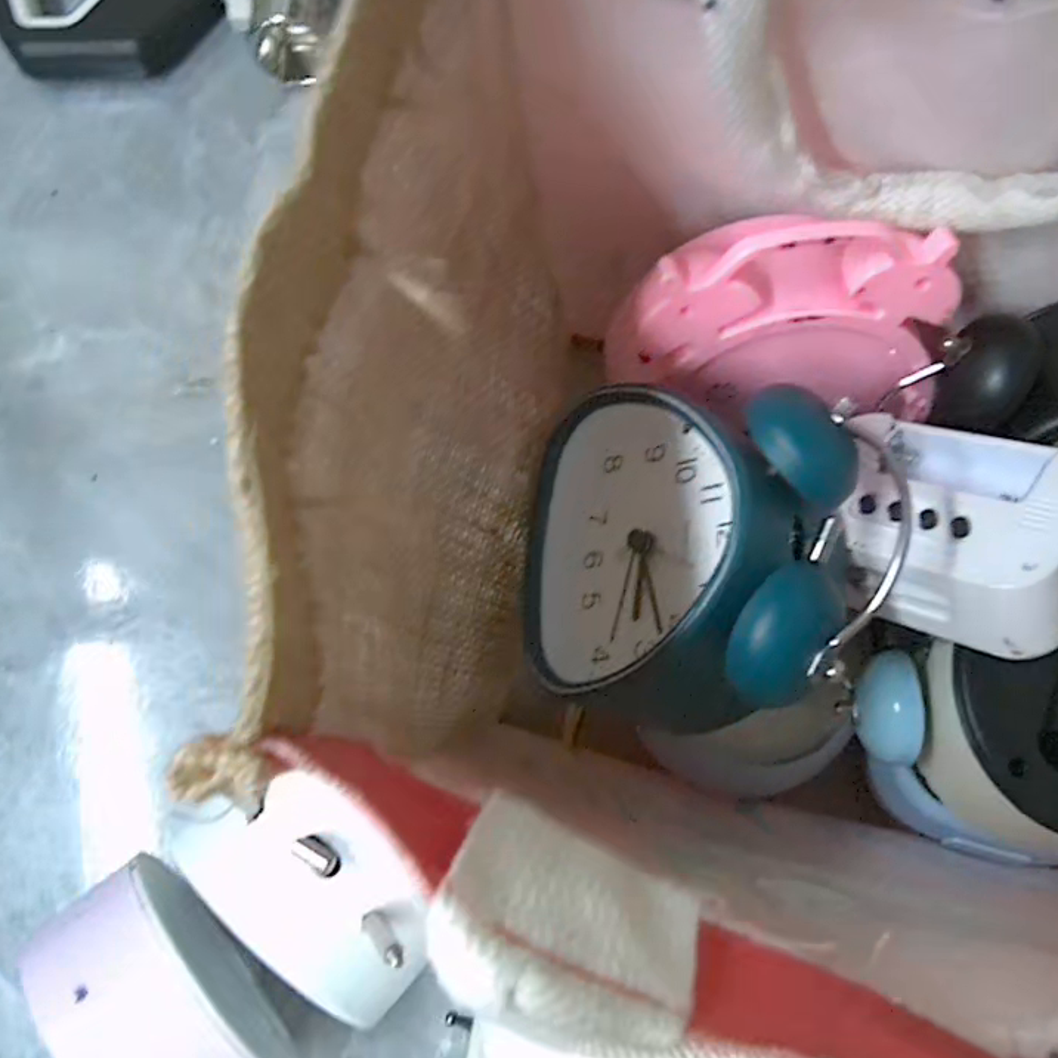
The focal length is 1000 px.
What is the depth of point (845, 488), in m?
0.259
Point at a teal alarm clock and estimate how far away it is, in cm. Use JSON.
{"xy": [686, 611], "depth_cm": 25.5}
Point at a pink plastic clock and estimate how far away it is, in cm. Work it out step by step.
Pixel: (783, 297)
Opposite edges: (611, 324), (959, 304)
Size in the image = √((959 − 611)² + (324 − 304)²) = 349 px
Actual size ≈ 10.2 cm
Distance from the camera = focal length × actual size / size in the image = 1000 × 10.2 / 349 = 29.2 cm
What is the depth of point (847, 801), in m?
0.350
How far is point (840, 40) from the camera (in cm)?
22.9
